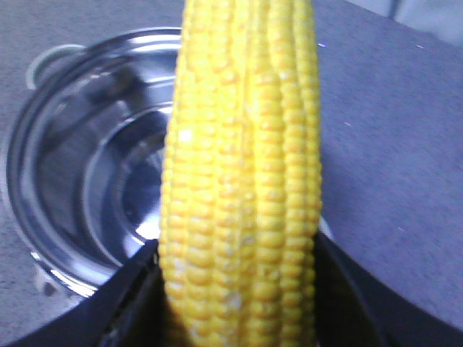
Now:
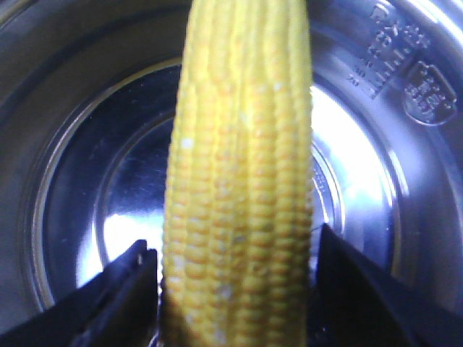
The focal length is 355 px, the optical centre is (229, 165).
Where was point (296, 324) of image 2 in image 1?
moved
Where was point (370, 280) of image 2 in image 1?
on the gripper
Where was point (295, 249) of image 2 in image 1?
moved
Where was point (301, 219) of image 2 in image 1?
moved
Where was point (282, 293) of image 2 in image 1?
moved
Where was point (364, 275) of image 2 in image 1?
on the gripper
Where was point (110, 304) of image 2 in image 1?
on the gripper
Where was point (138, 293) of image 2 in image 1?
on the gripper
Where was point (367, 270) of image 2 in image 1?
on the gripper
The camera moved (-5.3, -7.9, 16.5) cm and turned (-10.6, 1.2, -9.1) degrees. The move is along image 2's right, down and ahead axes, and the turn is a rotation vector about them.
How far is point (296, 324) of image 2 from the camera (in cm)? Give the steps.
Same point in image 1: it moved, so can't triangulate
Estimated depth ≈ 9.6 cm
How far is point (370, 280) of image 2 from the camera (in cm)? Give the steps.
Same point in image 1: it moves with the camera, so can't triangulate
Estimated depth ≈ 8.4 cm
